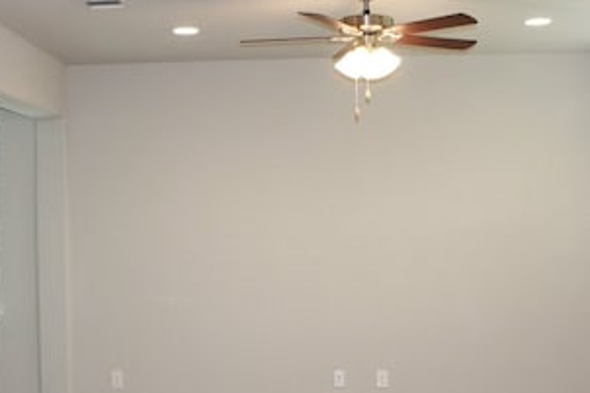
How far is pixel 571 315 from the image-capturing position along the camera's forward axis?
6.45 m

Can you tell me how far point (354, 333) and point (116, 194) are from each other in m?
2.00

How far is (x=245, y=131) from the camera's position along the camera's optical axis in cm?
652

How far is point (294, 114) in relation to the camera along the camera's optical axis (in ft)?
21.4

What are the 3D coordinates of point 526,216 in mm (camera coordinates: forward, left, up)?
(6474, -1641, -144)

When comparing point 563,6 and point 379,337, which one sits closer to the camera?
point 563,6

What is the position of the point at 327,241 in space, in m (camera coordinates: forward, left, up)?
(6.47, -0.23, -0.33)

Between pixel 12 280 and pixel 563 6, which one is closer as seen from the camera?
pixel 563 6

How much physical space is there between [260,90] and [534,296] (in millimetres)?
2437

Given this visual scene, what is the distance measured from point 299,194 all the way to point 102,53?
1.69 m

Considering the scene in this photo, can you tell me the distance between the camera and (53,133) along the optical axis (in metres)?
6.50

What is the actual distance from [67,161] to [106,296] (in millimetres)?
1026

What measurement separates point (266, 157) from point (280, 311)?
1.12 m

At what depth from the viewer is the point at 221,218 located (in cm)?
650

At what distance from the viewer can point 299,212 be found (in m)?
6.48

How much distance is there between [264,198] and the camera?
649cm

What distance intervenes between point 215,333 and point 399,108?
208cm

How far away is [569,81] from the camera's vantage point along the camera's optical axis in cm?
653

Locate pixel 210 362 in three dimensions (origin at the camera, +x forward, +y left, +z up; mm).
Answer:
(6447, 617, -1204)

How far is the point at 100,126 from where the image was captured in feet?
21.5

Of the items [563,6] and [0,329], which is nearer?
[563,6]
